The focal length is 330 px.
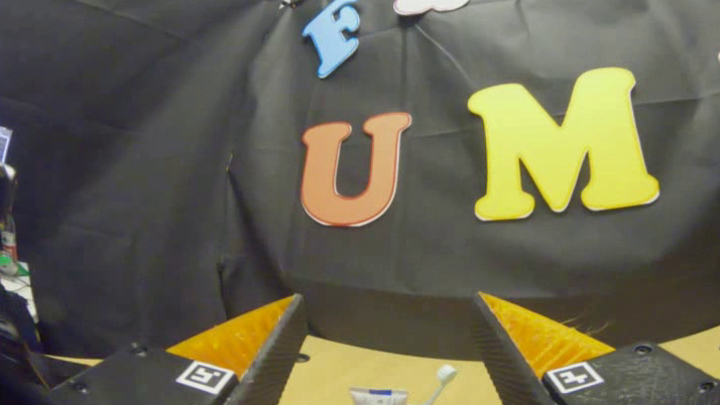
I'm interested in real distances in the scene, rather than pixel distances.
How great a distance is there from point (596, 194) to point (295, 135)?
0.820 meters

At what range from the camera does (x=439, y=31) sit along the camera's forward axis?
0.718 m

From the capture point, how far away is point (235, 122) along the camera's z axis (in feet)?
3.476

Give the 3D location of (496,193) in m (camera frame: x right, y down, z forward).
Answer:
(0.258, -0.013, 0.576)

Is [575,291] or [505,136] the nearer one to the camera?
[575,291]

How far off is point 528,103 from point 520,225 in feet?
0.920

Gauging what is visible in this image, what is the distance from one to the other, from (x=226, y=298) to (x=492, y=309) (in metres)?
1.028

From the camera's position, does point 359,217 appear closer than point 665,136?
No

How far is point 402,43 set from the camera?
785 mm

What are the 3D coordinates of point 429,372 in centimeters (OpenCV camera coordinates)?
(11.8, 37.5, 52.8)

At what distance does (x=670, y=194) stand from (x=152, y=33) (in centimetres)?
150.7

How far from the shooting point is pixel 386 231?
69.5 cm

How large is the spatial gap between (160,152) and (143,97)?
0.221 meters

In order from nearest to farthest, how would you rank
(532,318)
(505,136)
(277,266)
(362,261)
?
(532,318), (505,136), (362,261), (277,266)

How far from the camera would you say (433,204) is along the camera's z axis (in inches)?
25.54

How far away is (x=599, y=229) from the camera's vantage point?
44.3cm

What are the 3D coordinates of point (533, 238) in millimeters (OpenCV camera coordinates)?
(306, 82, 516)

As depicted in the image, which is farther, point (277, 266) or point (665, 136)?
point (277, 266)

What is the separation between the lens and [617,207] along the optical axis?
1.400 ft

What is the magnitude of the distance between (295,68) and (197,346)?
44.07 inches

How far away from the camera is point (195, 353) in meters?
0.098

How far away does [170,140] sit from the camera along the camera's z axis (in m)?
0.895

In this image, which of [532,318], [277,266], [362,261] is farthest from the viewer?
[277,266]
